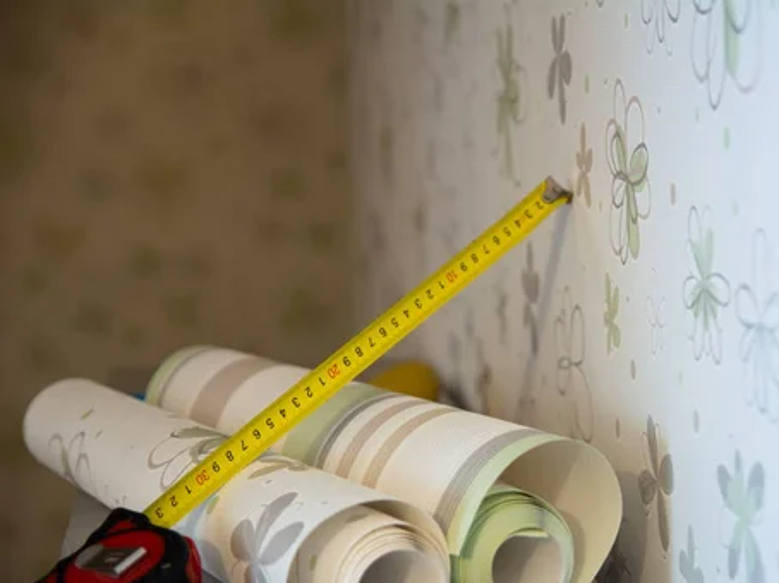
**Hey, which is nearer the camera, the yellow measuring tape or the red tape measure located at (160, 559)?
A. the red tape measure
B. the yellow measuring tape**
A.

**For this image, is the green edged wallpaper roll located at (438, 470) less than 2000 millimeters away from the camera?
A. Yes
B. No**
A.

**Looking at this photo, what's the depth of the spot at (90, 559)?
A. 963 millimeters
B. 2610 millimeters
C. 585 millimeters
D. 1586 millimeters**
A.

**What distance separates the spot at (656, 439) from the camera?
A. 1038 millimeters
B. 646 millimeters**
A.

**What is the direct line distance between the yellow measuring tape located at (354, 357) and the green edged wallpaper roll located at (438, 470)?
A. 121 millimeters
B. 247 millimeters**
A.

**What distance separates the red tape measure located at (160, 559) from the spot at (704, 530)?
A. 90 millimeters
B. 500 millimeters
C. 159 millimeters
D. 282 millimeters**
D.

